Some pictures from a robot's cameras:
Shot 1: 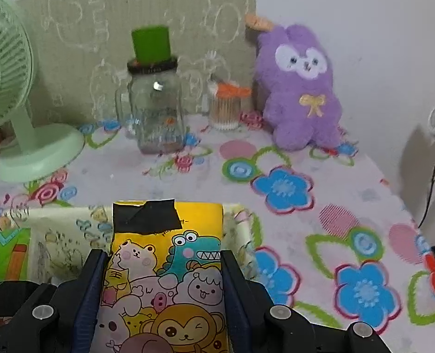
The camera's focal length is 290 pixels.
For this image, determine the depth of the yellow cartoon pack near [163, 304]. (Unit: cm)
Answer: About 9.2 centimetres.
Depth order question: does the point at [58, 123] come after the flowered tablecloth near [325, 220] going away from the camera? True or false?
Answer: True.
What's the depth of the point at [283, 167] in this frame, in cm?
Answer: About 39.7 centimetres.
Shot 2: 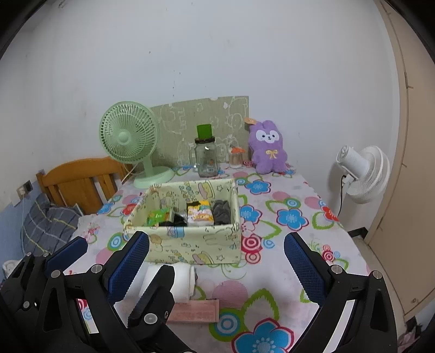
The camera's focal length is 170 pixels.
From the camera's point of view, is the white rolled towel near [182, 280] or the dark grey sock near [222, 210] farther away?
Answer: The dark grey sock.
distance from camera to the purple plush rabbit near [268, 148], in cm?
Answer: About 56.6 centimetres.
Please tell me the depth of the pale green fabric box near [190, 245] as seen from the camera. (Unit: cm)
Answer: About 25.1 centimetres.
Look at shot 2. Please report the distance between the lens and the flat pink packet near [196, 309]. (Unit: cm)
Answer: About 19.6 centimetres.
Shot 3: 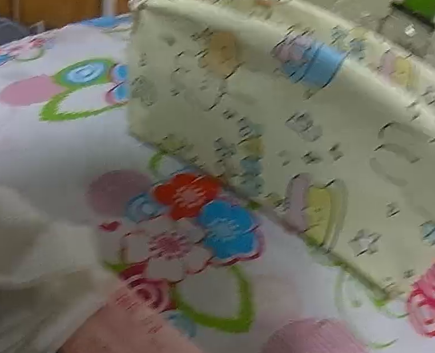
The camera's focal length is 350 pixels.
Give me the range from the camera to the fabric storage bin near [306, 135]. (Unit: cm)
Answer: About 15.6 centimetres.
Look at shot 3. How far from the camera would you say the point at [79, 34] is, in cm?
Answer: About 38.5 centimetres.
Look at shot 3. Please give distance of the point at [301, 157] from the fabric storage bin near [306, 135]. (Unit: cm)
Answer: About 1.2 centimetres.
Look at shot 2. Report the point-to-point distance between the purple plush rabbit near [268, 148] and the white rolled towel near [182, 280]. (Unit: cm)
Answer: About 50.0 centimetres.
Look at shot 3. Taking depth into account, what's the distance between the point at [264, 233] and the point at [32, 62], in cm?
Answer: About 28.2 centimetres.
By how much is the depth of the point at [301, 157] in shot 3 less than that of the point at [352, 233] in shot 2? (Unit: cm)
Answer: 81.9 centimetres.
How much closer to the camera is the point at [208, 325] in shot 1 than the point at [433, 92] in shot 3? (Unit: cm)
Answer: 14.1 centimetres.
